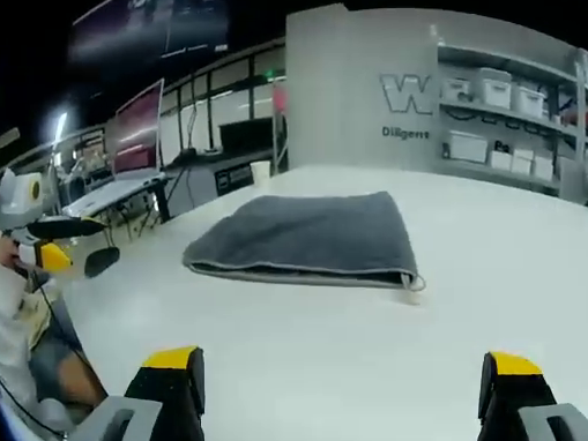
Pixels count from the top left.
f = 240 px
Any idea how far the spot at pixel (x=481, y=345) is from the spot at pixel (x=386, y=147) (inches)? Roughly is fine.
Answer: 106 inches.
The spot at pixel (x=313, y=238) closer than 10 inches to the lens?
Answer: No.
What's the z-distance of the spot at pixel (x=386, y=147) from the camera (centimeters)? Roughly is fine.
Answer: 254 centimeters.
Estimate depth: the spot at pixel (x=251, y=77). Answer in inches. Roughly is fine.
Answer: 136 inches.
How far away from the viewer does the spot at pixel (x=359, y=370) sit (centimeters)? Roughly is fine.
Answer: 18 centimeters.
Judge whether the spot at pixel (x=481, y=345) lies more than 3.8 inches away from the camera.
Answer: Yes.
